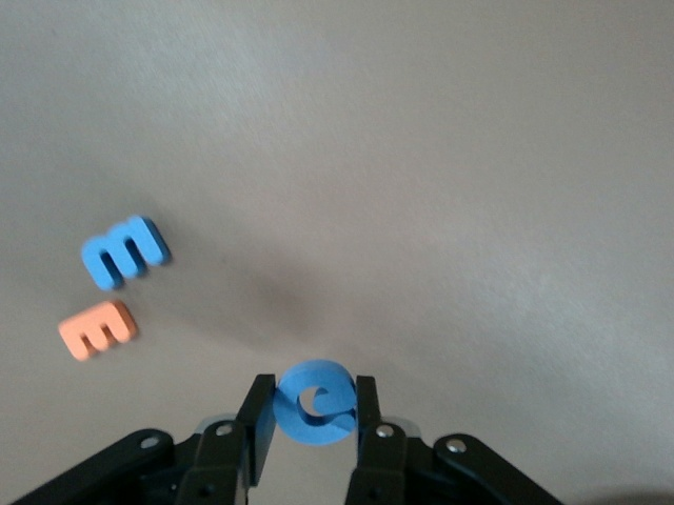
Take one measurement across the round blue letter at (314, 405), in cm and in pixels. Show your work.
Real span ≈ 3.1 cm
Endpoints: (314, 360), (314, 444)
Span in pixels = 444 - 360 = 84 px
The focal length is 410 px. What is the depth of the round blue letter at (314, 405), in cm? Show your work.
Distance from the camera = focal length * real span / span in pixels = 410 * 3.1 / 84 = 15.1 cm
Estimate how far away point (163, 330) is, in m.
0.207
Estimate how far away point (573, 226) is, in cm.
20.4
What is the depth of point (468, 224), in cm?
20.3
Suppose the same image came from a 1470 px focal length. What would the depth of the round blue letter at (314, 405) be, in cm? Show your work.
Distance from the camera = focal length * real span / span in pixels = 1470 * 3.1 / 84 = 54.2 cm
